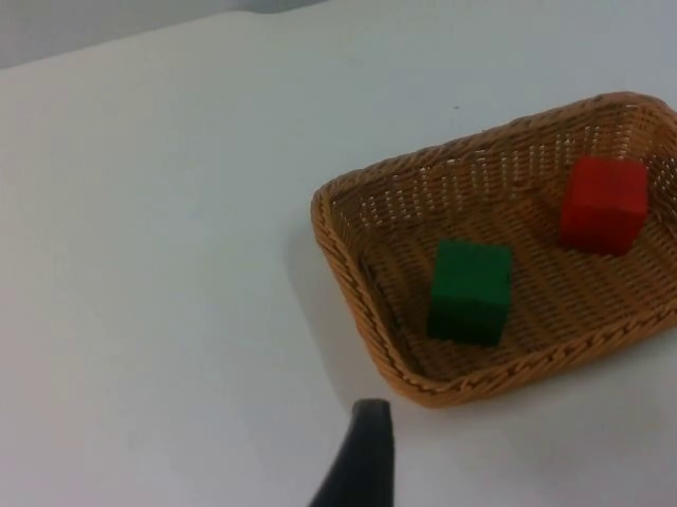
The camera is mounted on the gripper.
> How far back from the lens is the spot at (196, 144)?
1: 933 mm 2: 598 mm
2: 598 mm
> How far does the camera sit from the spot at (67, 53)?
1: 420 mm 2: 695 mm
2: 695 mm
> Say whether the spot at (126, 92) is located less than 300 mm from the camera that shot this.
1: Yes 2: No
2: No
